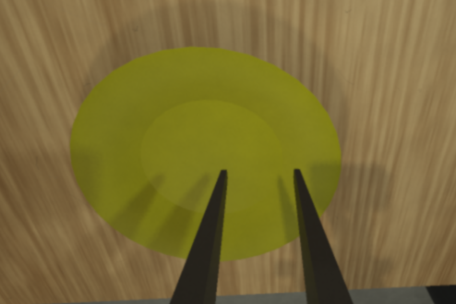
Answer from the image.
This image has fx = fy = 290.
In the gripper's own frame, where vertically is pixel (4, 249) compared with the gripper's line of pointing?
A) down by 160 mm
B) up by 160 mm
A)

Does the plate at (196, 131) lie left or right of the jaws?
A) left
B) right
A)

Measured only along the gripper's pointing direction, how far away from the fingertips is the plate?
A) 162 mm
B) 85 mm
B)

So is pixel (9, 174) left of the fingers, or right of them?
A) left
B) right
A)

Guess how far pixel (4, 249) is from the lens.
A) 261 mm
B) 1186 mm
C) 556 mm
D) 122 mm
A)

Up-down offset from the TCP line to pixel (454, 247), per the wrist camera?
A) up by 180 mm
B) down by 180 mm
B)

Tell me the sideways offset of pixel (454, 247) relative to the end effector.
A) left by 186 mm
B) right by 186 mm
B)

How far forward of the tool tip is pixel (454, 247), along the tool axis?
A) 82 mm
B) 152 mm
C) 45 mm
A)

